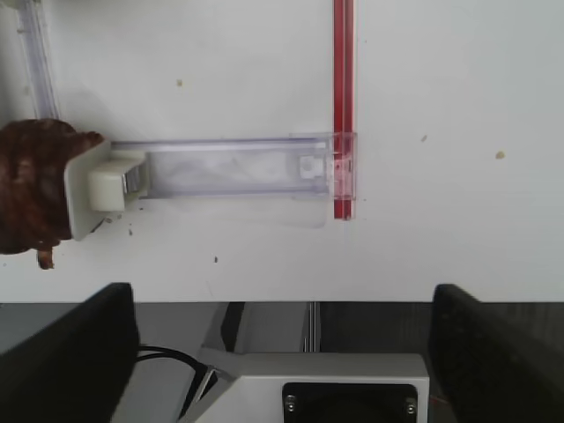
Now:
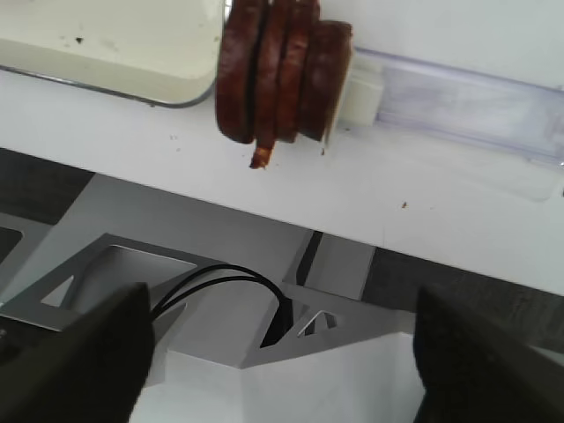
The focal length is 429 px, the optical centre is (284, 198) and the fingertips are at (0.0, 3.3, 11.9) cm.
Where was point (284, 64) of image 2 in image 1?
[14, 184]
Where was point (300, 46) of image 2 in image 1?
[26, 165]
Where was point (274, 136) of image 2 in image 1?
[41, 239]
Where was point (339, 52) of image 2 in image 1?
[58, 162]
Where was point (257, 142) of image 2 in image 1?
[33, 247]
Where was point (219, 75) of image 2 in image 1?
out of view
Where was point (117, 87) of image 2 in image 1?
out of view
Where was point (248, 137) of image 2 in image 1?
[19, 248]
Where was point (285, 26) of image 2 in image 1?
[9, 154]
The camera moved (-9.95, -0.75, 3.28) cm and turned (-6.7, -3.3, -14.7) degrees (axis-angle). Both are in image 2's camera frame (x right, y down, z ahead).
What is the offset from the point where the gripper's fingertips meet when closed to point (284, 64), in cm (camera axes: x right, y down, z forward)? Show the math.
Same point in image 1: (14, 184)
Lens distortion: small
With the camera's turn undone = (14, 184) rotated by (6.7, 3.3, 14.7) degrees = (61, 71)
Parallax in x = 61 - 284 = -223 px
Pixels from centre = 61 - 284 = -223 px
Depth = (focal length * move right - pixels from centre * move ahead) / parallax = (429 * (-9.95) - (-223) * 3.28) / (-223) = (-4268.55 - (-731.44)) / (-223) = -3537.11 / (-223) = 15.9 cm
Right of the camera = (x - centre x) * depth / focal length = (284 - 284) * 15.9 / 429 = 0.0 cm
Down from the camera = (y - centre y) * depth / focal length = (64 - 198) * 15.9 / 429 = -5.0 cm
From the fingertips = (right, down, depth) - fingertips = (0.0, -5.0, 15.9) - (0.0, 3.3, 11.9) = (0.0, -8.3, 4.0) cm
Would the fingertips close on that exact spot? no
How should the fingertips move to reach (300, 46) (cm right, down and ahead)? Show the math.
Same point in image 1: (26, 165)
Lens distortion: small
With the camera's turn undone = (26, 165) rotated by (6.7, 3.3, 14.7) degrees = (75, 55)
Parallax in x = 75 - 300 = -225 px
Pixels from centre = 75 - 284 = -209 px
Depth = (focal length * move right - pixels from centre * move ahead) / parallax = (429 * (-9.95) - (-209) * 3.28) / (-225) = (-4268.55 - (-685.52)) / (-225) = -3583.03 / (-225) = 15.9 cm
Right of the camera = (x - centre x) * depth / focal length = (300 - 284) * 15.9 / 429 = 0.6 cm
Down from the camera = (y - centre y) * depth / focal length = (46 - 198) * 15.9 / 429 = -5.6 cm
From the fingertips = (right, down, depth) - fingertips = (0.6, -5.6, 15.9) - (0.0, 3.3, 11.9) = (0.6, -8.9, 4.0) cm
Would the fingertips close on that exact spot? no
